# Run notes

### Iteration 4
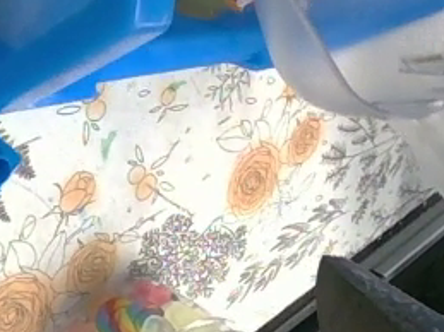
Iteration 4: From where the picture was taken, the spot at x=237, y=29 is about 25.3 cm away.

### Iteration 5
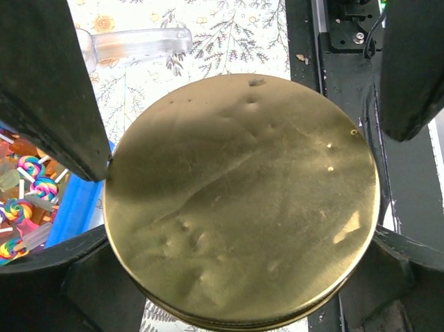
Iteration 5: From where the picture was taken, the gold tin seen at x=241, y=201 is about 8.4 cm away.
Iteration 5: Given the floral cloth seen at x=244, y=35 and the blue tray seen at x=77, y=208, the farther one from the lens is the floral cloth.
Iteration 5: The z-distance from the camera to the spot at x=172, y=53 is 38.9 cm.
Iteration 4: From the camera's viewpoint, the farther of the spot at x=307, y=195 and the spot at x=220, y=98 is the spot at x=307, y=195.
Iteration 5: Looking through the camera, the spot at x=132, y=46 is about 39.5 cm away.
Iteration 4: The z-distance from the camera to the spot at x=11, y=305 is 29.3 cm.
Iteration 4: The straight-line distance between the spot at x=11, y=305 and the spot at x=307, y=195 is 19.9 cm.
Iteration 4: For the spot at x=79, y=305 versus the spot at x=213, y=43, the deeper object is the spot at x=79, y=305.
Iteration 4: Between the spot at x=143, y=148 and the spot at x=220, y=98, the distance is 4.8 cm.
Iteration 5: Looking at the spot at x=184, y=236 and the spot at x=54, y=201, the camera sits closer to the spot at x=184, y=236.
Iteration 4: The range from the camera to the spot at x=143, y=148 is 31.8 cm.
